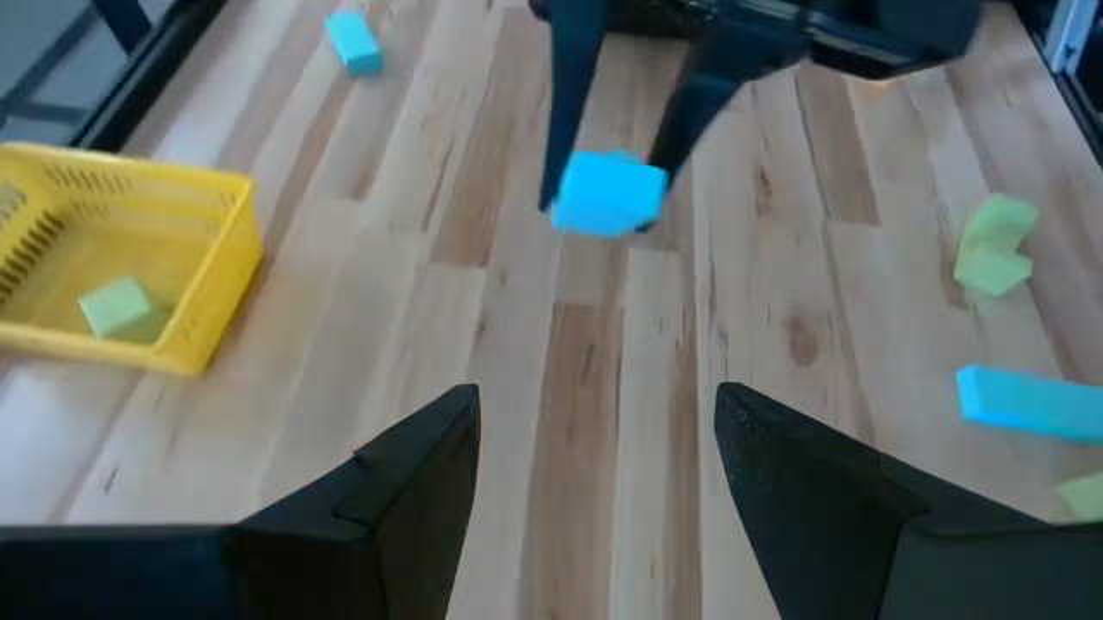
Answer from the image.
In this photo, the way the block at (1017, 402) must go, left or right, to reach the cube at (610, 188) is left.
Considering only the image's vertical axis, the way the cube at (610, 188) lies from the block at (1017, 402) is up.
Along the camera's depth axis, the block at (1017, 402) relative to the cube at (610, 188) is farther.
